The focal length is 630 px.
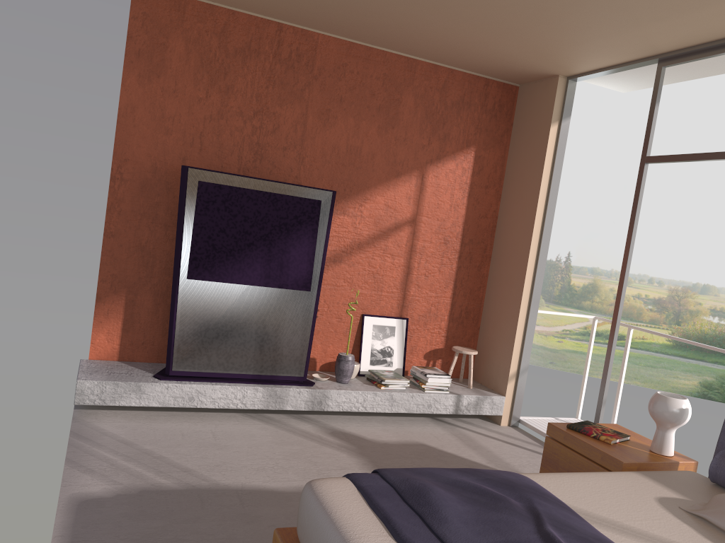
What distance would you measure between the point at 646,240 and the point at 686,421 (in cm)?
1900

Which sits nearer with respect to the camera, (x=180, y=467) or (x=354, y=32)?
(x=180, y=467)

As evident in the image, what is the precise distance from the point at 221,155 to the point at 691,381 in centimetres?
2002

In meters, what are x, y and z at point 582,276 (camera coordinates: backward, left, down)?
(-21.46, -7.51, 0.18)

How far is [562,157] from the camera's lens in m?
5.55

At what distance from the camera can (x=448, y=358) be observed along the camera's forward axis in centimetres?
608

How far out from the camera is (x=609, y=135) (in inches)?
830

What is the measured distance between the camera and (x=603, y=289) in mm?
21260

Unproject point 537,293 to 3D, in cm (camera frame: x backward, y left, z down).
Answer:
(-563, -156, 20)

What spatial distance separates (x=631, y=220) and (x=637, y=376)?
1823cm

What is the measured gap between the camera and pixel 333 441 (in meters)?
4.64

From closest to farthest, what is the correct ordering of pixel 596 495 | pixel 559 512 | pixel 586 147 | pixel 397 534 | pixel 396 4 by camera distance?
1. pixel 397 534
2. pixel 559 512
3. pixel 596 495
4. pixel 396 4
5. pixel 586 147

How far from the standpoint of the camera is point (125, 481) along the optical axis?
138 inches

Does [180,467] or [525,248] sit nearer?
[180,467]

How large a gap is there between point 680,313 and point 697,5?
1914cm

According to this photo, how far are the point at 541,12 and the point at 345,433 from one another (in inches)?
130

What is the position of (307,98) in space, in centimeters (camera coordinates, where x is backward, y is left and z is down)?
(-526, 46, -145)

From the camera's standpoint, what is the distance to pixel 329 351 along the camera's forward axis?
561 centimetres

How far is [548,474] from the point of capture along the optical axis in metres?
2.98

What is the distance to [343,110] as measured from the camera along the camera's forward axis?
17.7 ft

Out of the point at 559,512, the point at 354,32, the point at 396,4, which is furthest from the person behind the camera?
the point at 354,32

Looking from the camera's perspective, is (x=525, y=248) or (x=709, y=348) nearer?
(x=709, y=348)

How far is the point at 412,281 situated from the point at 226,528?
3.15 meters
